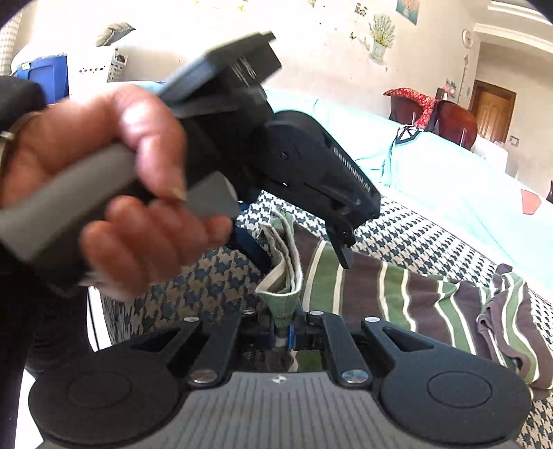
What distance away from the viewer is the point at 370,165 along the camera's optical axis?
491 mm

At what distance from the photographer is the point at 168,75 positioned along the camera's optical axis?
3.588 feet

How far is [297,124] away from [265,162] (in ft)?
0.088

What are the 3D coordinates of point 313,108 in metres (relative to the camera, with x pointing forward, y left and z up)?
(0.595, -0.090, 0.337)

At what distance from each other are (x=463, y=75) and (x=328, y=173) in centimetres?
322.4

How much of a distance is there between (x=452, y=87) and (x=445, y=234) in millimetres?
2727

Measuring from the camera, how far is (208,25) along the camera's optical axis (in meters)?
1.012

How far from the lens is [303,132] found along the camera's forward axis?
0.101 m

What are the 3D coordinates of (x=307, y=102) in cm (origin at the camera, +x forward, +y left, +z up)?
(60.8, -7.6, 36.2)

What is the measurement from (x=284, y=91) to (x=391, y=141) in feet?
3.920

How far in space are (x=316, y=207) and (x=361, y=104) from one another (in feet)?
6.195

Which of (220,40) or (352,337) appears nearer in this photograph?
(352,337)

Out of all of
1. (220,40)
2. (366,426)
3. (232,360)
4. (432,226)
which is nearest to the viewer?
(366,426)

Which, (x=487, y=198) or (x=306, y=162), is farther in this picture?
(x=487, y=198)

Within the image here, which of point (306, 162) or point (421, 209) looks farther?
point (421, 209)

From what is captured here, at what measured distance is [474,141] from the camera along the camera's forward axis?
1.061 m

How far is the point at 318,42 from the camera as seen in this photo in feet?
4.221

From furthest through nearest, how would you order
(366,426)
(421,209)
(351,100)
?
(351,100)
(421,209)
(366,426)

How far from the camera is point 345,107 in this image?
0.537 m

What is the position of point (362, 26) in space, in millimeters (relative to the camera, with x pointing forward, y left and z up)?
(1295, -602, 1532)

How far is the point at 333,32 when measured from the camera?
4.173ft

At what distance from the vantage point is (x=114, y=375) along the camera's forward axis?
0.155 feet
